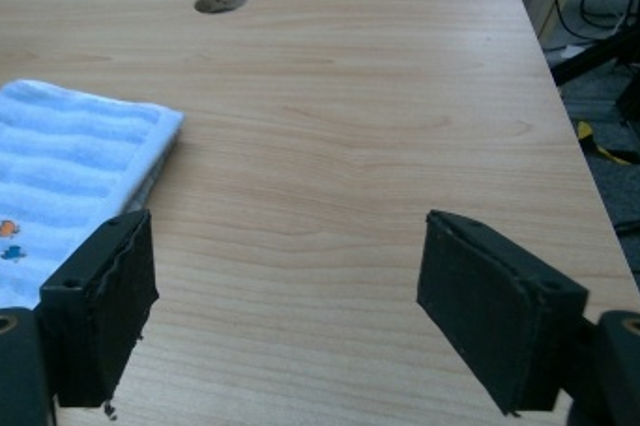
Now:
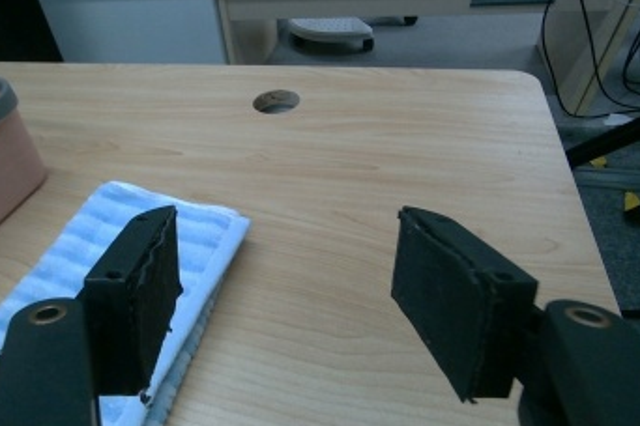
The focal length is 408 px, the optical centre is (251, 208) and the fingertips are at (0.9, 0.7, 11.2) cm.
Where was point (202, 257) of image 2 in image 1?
[125, 154]
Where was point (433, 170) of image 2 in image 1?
[394, 61]
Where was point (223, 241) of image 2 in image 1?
[151, 136]
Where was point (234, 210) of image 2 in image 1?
[167, 107]
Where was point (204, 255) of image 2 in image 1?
[128, 151]
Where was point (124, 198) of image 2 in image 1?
[33, 99]
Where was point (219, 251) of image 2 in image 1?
[146, 146]
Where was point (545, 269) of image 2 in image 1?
[518, 151]
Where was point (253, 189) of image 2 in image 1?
[192, 90]
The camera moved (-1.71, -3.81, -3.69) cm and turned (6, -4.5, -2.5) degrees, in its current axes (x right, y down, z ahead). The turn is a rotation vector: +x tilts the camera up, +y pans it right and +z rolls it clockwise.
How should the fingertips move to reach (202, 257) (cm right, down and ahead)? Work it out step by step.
Same point in image 1: (125, 154)
Lens distortion: small
Without the rotation = (125, 154) rotated by (-6, 4.5, 2.5) degrees = (162, 193)
Parallax in y = 193 - 257 = -64 px
Pixels from centre = 193 - 208 = -15 px
Depth = (focal length · move down - pixels from centre · move ahead) / parallax = (408 · (-3.81) - (-15) · (-3.69)) / (-64) = (-1554.48 - 55.35) / (-64) = -1609.83 / (-64) = 25.2 cm
Right of the camera = (x - centre x) · depth / focal length = (202 - 251) · 25.2 / 408 = -3.0 cm
Down from the camera = (y - centre y) · depth / focal length = (257 - 208) · 25.2 / 408 = 3.0 cm
Offset = (right, down, depth) - fingertips = (-3.0, 3.0, 25.2) - (0.9, 0.7, 11.2) = (-3.9, 2.3, 14.0) cm
Between the fingers? no
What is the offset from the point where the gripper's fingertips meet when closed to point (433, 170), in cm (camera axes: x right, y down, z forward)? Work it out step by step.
Same point in image 1: (394, 61)
Lens distortion: small
Without the rotation = (394, 61) rotated by (-6, 4.5, 2.5) degrees = (431, 111)
Parallax in y = 111 - 170 = -59 px
Pixels from centre = 111 - 208 = -97 px
Depth = (focal length · move down - pixels from centre · move ahead) / parallax = (408 · (-3.81) - (-97) · (-3.69)) / (-59) = (-1554.48 - 357.93) / (-59) = -1912.41 / (-59) = 32.4 cm
Right of the camera = (x - centre x) · depth / focal length = (433 - 251) · 32.4 / 408 = 14.5 cm
Down from the camera = (y - centre y) · depth / focal length = (170 - 208) · 32.4 / 408 = -3.0 cm
Offset = (right, down, depth) - fingertips = (14.5, -3.0, 32.4) - (0.9, 0.7, 11.2) = (13.6, -3.7, 21.2) cm
Between the fingers? no
